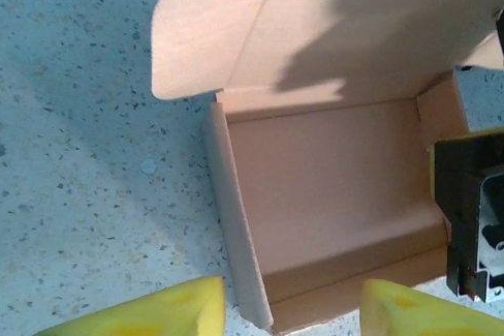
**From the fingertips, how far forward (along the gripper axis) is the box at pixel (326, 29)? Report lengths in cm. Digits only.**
8.4

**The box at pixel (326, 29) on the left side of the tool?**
no

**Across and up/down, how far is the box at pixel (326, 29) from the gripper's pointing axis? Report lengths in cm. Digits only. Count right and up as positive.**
(1.2, 4.6)

